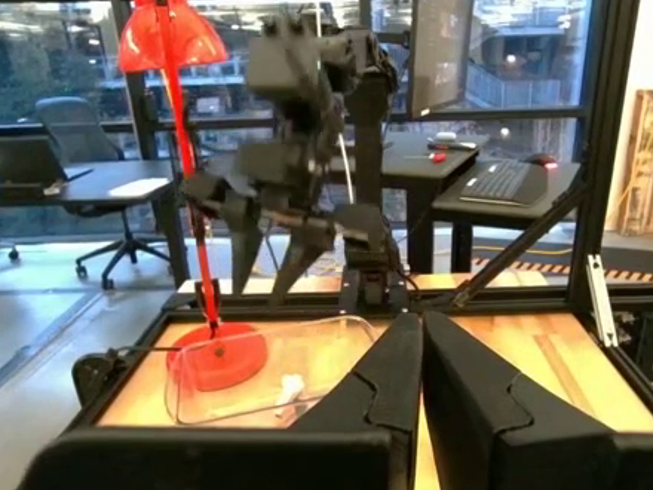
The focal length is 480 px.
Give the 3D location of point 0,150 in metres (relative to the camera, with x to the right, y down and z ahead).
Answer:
(-1.378, -0.401, 2.172)

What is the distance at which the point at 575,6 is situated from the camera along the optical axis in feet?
10.253

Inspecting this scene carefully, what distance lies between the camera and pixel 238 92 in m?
3.479

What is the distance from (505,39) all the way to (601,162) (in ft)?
9.705

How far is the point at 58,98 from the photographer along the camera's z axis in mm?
2973

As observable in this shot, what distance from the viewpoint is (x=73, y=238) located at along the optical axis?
362.2 centimetres

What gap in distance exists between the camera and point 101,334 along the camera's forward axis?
96.16 inches

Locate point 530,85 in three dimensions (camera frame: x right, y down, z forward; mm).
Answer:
(1461, -1143, 3310)

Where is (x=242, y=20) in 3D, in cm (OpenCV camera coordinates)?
(-55.4, -151.0, 329.2)

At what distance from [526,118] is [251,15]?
2030 millimetres

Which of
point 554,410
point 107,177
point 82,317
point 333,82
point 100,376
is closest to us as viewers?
point 554,410

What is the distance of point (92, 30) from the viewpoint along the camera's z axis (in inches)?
131.32

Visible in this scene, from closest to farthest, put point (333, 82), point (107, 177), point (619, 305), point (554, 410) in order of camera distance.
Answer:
point (554, 410) → point (333, 82) → point (619, 305) → point (107, 177)

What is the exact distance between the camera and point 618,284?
0.848 metres

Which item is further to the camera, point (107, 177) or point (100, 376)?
point (107, 177)

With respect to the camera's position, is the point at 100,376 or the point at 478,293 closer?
the point at 100,376

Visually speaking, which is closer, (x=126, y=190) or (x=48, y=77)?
(x=126, y=190)

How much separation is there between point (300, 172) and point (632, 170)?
3.542 metres

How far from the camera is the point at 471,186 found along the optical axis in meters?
1.324

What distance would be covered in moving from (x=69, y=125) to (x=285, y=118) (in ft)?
10.000

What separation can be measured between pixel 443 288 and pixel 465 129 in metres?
2.796

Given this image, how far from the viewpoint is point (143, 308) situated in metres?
2.683

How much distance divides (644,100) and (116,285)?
11.761 ft
